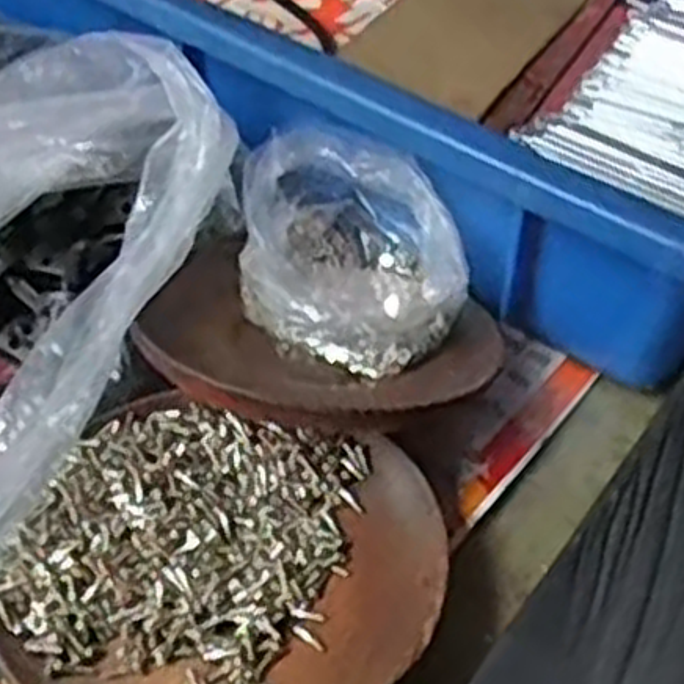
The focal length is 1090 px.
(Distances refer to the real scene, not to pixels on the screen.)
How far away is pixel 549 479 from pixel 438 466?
0.117 ft

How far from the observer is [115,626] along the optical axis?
27.8 centimetres

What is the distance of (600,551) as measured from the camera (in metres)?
0.303

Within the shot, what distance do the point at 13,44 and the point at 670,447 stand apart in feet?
0.919

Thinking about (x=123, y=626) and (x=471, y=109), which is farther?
(x=471, y=109)

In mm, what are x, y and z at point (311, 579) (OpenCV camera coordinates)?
(-8, 62, 291)

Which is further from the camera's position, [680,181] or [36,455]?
[680,181]

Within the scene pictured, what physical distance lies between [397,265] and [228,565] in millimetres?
137

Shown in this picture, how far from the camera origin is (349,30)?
1.710 ft

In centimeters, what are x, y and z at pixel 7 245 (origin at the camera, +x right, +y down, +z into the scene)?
(-11.2, -3.2, 37.0)

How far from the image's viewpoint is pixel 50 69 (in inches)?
14.00

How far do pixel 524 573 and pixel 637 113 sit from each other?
0.685 feet

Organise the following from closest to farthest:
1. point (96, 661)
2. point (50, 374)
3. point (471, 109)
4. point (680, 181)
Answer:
point (96, 661) → point (50, 374) → point (680, 181) → point (471, 109)

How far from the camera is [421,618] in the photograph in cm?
27.6

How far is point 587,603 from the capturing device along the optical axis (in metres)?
0.292

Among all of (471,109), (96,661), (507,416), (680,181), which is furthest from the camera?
(471,109)

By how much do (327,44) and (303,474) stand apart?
27.3cm

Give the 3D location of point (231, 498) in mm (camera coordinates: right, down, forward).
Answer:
(-30, 43, 306)

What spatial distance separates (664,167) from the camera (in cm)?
40.7

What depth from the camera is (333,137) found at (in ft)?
1.203

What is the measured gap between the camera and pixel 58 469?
0.303m

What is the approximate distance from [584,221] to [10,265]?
0.189 metres

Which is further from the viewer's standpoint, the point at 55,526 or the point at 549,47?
the point at 549,47
